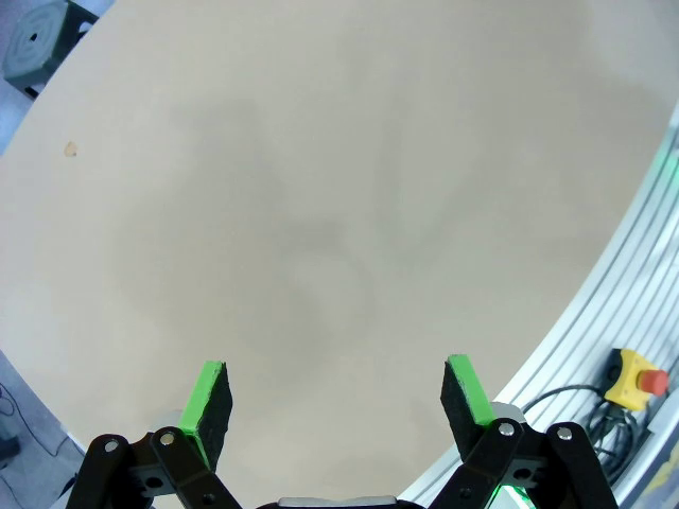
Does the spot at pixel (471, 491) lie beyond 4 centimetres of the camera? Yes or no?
yes
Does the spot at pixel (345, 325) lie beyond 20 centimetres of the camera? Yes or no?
yes
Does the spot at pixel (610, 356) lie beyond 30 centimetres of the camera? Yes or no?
yes
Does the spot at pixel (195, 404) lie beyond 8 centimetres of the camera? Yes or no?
yes
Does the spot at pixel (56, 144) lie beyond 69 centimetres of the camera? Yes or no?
no
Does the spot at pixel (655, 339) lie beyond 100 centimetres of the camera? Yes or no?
no
